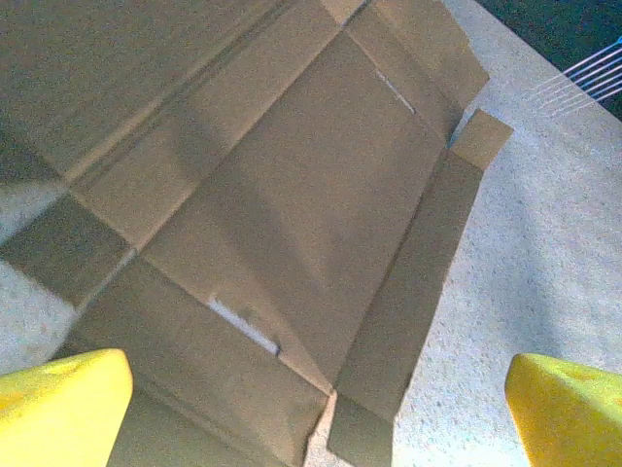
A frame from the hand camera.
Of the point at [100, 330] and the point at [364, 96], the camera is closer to the point at [100, 330].
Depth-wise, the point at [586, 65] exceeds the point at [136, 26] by 35.7 cm.
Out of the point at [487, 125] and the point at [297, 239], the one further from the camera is the point at [487, 125].
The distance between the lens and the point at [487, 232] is 40.4 cm.
